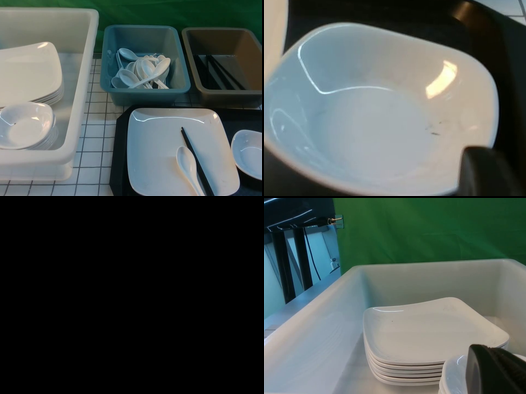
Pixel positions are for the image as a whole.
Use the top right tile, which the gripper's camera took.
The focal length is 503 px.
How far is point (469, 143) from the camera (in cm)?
28.0
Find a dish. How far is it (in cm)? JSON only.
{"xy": [369, 113], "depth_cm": 31.3}
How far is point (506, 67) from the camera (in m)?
0.327
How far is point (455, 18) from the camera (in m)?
0.400
